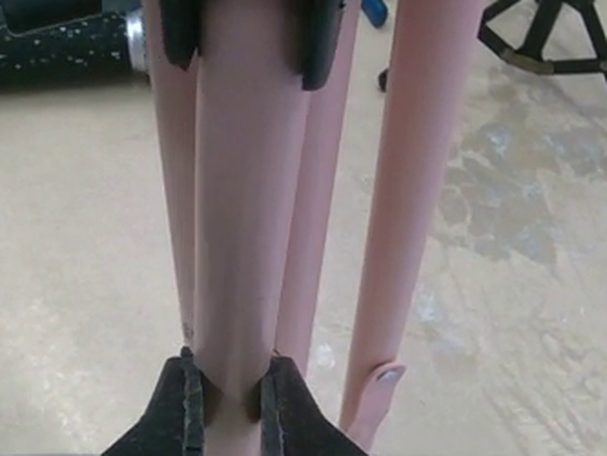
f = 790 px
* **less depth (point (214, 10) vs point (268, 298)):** point (214, 10)
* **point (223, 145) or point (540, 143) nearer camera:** point (223, 145)
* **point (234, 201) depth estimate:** 10.1 centimeters
